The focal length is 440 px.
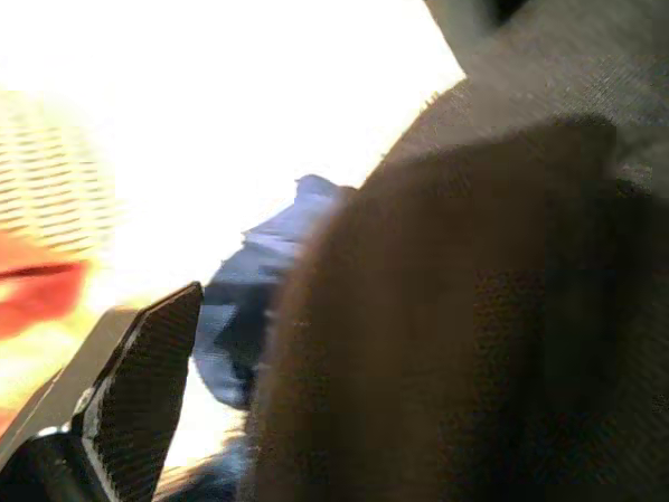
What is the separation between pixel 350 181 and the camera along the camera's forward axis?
20.6 centimetres

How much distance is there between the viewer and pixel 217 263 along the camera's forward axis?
0.619ft

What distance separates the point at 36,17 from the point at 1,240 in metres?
0.092

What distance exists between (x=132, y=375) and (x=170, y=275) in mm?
110

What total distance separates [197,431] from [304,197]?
10.8cm

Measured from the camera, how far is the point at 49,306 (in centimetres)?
17.7

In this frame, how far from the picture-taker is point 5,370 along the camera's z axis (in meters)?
0.168

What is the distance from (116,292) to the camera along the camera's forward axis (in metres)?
0.180

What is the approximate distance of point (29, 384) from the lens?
167 millimetres

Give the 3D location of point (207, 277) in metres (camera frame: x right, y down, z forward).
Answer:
(-0.054, 0.011, 0.185)

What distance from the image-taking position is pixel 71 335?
6.87 inches

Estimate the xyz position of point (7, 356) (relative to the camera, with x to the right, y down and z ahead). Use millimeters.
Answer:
(-130, 42, 170)

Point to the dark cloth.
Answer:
[509, 263]

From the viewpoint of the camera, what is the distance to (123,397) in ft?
0.250
